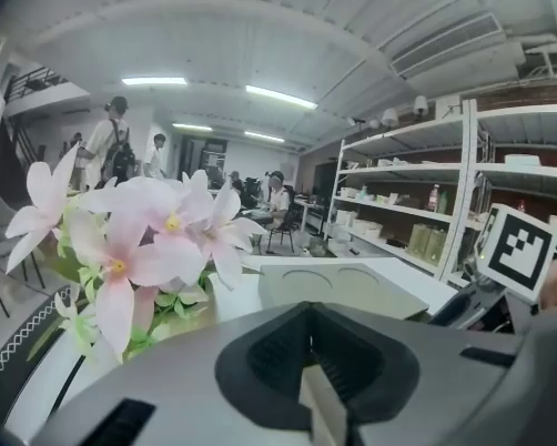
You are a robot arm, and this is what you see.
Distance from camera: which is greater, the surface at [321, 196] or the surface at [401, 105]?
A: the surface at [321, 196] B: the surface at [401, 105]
A
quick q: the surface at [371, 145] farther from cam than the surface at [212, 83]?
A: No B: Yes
A
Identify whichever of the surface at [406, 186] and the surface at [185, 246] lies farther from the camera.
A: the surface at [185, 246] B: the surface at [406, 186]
B
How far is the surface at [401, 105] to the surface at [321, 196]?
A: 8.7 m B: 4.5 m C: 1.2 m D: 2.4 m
D
